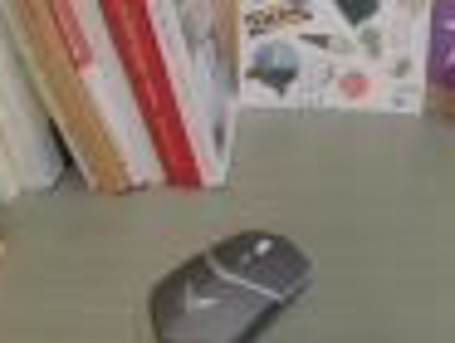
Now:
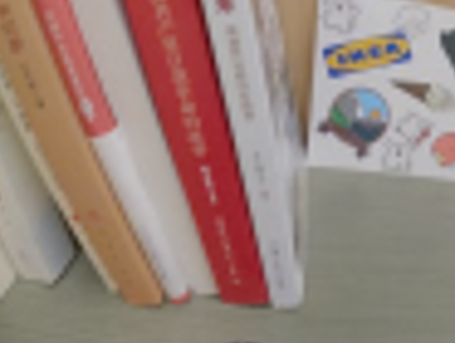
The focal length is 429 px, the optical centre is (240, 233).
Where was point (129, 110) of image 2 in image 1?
[101, 51]
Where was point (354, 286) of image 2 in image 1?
[267, 174]
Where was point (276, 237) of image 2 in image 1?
[198, 129]
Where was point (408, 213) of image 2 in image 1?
[316, 130]
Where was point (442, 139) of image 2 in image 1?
[346, 77]
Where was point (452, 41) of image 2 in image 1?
[344, 0]
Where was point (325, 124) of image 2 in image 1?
[250, 72]
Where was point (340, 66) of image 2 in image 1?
[257, 27]
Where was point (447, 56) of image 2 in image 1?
[341, 12]
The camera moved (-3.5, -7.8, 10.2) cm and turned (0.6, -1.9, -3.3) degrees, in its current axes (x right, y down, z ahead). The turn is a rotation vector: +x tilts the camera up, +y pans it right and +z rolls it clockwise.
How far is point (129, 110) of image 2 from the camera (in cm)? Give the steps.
Match in image 1: (101, 51)
Lens distortion: too large to triangulate
Depth ≈ 17.6 cm
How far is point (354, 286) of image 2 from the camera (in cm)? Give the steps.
Match in image 1: (267, 174)
Lens distortion: small
Corrected for the turn = (267, 174) rotated by (-0.6, 1.9, 3.3) degrees = (284, 180)
Shift in y = 180 − 286 = -106 px
Pixels from centre = 180 − 233 = -53 px
Depth = (focal length × move down − pixels from centre × move ahead) ÷ shift = (429 × (-7.8) − (-53) × 10.2) ÷ (-106) = (-3346.2 − (-540.6)) ÷ (-106) = -2805.6 ÷ (-106) = 26.5 cm
